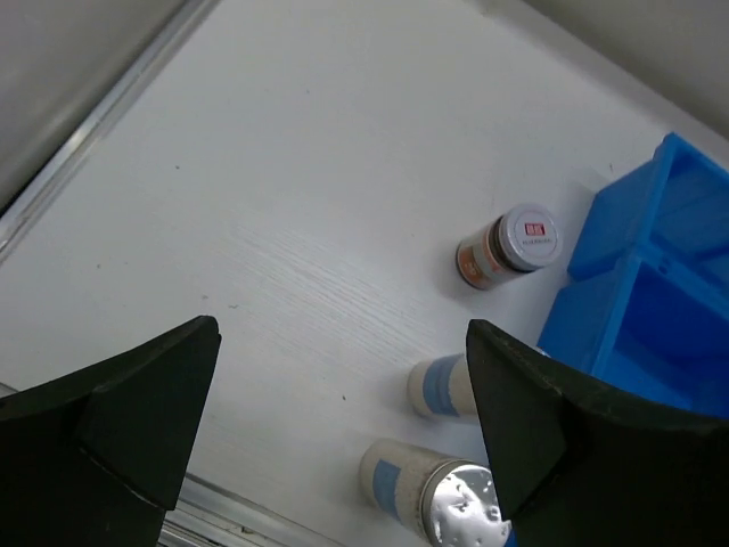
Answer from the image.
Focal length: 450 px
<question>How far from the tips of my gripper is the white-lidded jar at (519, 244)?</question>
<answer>Approximately 28.8 cm</answer>
